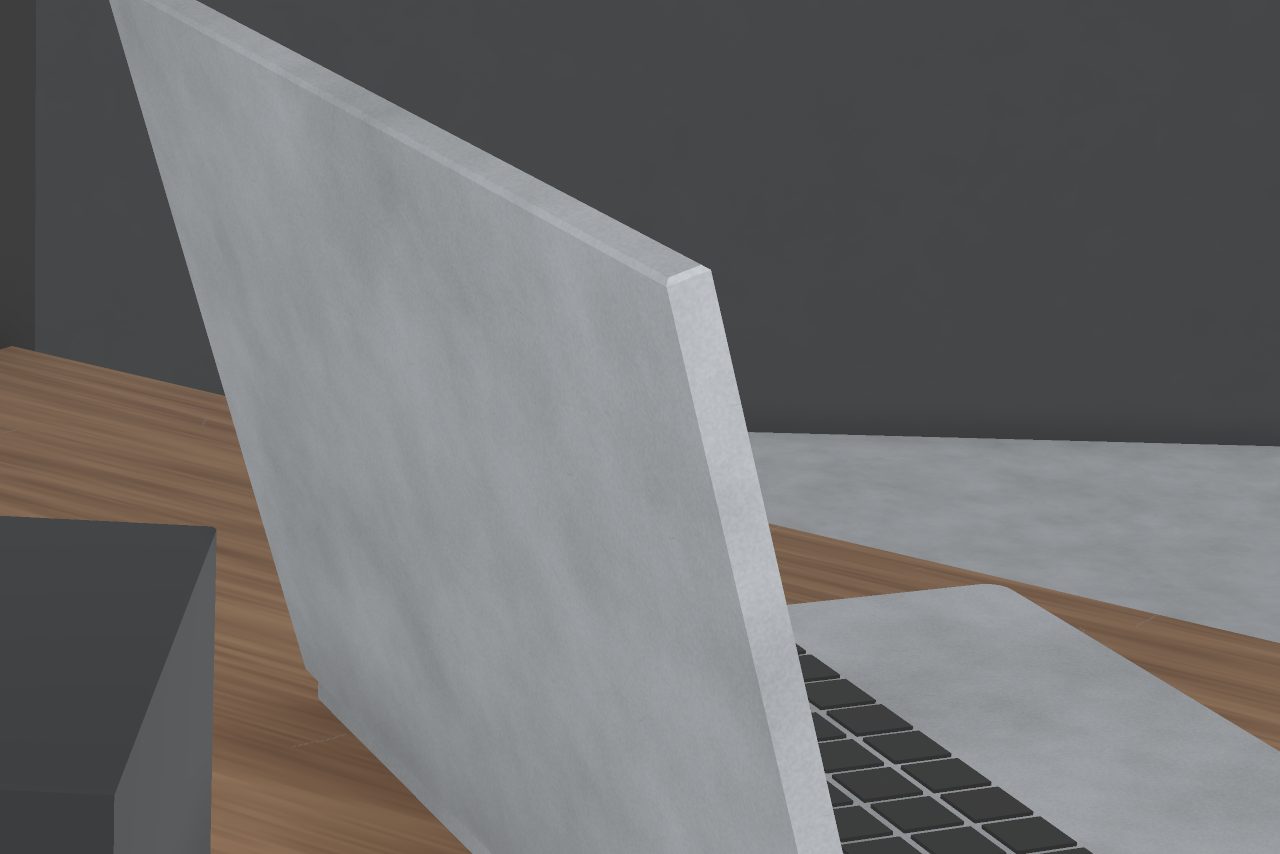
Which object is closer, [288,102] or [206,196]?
[288,102]

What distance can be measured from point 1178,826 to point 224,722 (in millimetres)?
241

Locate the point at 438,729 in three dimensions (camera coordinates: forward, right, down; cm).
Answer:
(75.4, -4.6, 6.9)

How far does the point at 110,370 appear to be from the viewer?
115.1 cm

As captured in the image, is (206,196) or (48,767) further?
(206,196)

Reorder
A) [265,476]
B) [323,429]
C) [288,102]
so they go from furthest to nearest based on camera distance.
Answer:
[265,476]
[323,429]
[288,102]

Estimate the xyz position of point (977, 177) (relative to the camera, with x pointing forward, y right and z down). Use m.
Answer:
(3.437, 0.351, -0.259)

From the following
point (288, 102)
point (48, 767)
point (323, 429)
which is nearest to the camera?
point (48, 767)

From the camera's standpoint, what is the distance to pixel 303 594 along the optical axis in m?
0.829

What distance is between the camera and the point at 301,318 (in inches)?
28.77

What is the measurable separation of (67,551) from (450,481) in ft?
0.298

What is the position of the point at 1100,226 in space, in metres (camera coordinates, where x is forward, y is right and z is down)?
(3.464, 0.483, -0.210)

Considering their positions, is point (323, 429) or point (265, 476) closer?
point (323, 429)

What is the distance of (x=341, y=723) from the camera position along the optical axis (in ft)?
2.767

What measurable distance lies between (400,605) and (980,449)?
2.764 meters

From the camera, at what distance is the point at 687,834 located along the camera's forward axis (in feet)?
2.007

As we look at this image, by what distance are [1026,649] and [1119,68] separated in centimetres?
259.4

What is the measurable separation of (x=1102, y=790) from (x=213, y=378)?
8.819 ft

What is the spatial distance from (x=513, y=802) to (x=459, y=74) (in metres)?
2.681

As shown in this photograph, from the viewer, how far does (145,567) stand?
0.695 m

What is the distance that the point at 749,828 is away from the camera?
57.8 cm

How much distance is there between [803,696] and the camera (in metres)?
0.551

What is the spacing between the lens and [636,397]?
0.550 m
